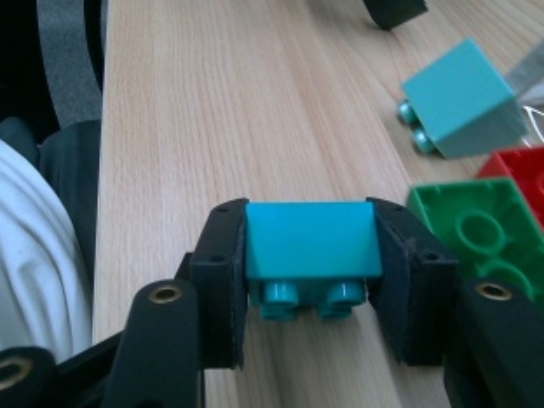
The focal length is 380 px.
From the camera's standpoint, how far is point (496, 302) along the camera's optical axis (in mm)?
63

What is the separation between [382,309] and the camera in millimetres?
84

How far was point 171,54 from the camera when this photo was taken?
0.578ft

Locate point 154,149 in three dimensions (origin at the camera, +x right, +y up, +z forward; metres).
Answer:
(-0.045, 0.021, 0.146)

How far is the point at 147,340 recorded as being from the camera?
56 millimetres

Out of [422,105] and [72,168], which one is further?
[72,168]

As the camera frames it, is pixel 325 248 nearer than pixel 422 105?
Yes

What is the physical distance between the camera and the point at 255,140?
0.149 metres

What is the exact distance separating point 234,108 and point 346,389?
0.112m

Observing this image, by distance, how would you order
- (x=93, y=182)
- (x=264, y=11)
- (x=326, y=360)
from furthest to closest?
(x=93, y=182)
(x=264, y=11)
(x=326, y=360)

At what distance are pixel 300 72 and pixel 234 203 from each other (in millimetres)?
99

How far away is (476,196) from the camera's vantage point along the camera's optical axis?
110 mm

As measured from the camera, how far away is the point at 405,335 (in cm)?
7.3

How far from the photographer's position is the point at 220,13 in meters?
0.195

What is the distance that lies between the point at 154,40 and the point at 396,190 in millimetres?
133

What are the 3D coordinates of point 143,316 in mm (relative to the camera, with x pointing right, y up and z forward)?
(-21, -18, 61)
